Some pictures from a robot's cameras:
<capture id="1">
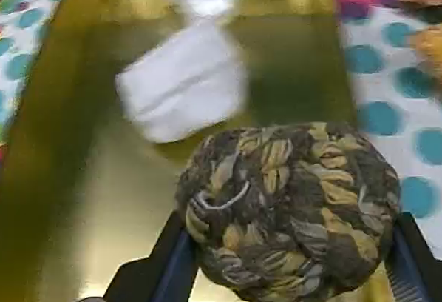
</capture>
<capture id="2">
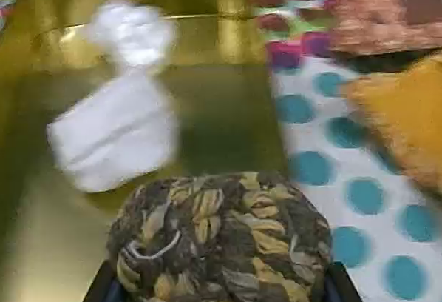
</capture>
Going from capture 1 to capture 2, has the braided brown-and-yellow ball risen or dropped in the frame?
dropped
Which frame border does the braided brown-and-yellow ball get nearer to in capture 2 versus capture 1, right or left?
left
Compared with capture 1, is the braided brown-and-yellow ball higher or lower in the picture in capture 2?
lower
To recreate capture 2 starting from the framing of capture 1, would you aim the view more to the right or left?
right
